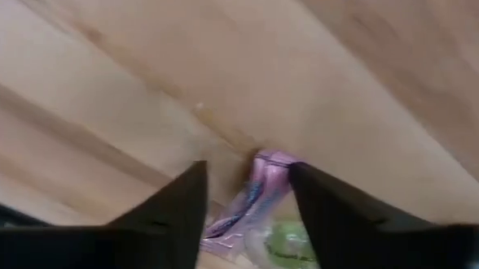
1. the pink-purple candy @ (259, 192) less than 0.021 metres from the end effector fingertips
Yes.
